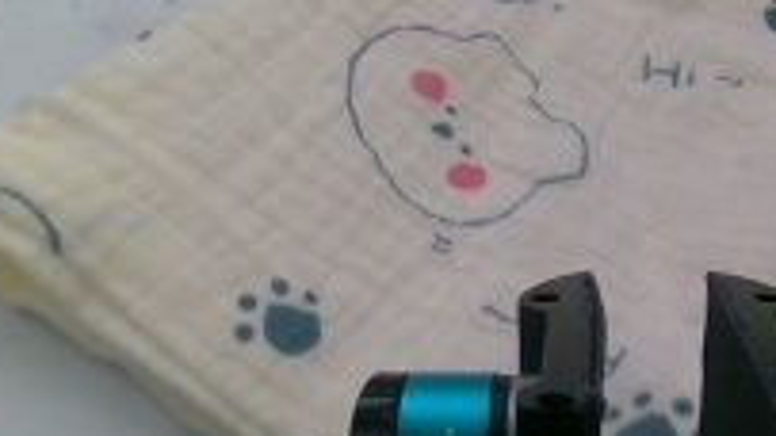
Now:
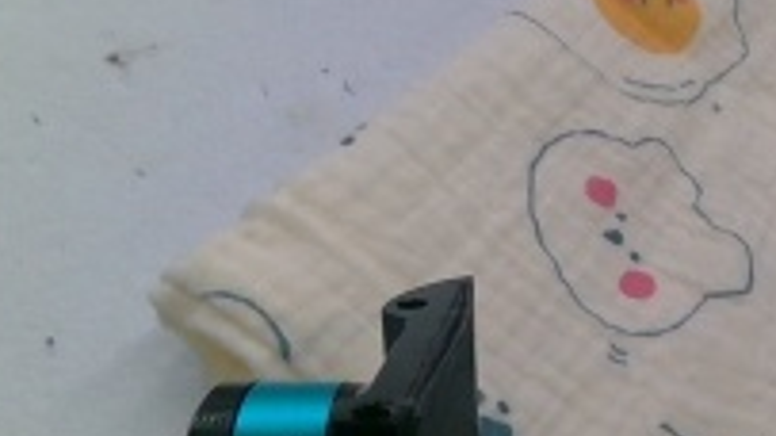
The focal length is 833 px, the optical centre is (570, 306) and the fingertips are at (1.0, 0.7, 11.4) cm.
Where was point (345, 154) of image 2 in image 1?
[139, 48]
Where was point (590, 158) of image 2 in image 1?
[418, 53]
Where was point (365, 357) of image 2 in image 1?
[151, 248]
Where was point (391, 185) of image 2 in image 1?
[189, 78]
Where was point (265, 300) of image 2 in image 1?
[32, 190]
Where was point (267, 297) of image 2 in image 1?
[34, 187]
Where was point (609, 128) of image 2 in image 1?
[439, 23]
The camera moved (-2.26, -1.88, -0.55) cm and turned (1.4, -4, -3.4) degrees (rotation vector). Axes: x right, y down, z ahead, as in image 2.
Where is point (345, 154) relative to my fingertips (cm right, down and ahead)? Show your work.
Same point in image 1: (139, 48)
Lens distortion: small
Without the rotation = (139, 48) rotated by (-1.4, 4, 3.4) degrees = (228, 56)
Disparity in x = 228 − 345 = -117 px
Pixels from centre = 228 − 570 = -342 px
Depth = (focal length × move right − pixels from centre × move ahead) / disparity = (833 × (-2.26) − (-342) × (-0.55)) / (-117) = (-1882.58 − 188.1) / (-117) = -2070.68 / (-117) = 17.7 cm
Right of the camera = (x − centre x) × depth / focal length = (345 − 570) × 17.7 / 833 = -4.8 cm
Down from the camera = (y − centre y) × depth / focal length = (154 − 306) × 17.7 / 833 = -3.2 cm
Offset = (right, down, depth) − fingertips = (-4.8, -3.2, 17.7) − (1.0, 0.7, 11.4) = (-5.8, -3.9, 6.3) cm
Would the fingertips close on that exact spot? no
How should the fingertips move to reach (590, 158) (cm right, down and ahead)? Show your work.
Same point in image 1: (418, 53)
Lens distortion: small
Without the rotation = (418, 53) rotated by (-1.4, 4, 3.4) degrees = (493, 71)
Disparity in x = 493 − 590 = -97 px
Pixels from centre = 493 − 570 = -77 px
Depth = (focal length × move right − pixels from centre × move ahead) / disparity = (833 × (-2.26) − (-77) × (-0.55)) / (-97) = (-1882.58 − 42.35) / (-97) = -1924.93 / (-97) = 19.8 cm
Right of the camera = (x − centre x) × depth / focal length = (590 − 570) × 19.8 / 833 = 0.5 cm
Down from the camera = (y − centre y) × depth / focal length = (158 − 306) × 19.8 / 833 = -3.5 cm
Offset = (right, down, depth) − fingertips = (0.5, -3.5, 19.8) − (1.0, 0.7, 11.4) = (-0.5, -4.2, 8.4) cm
Would the fingertips close on that exact spot? no
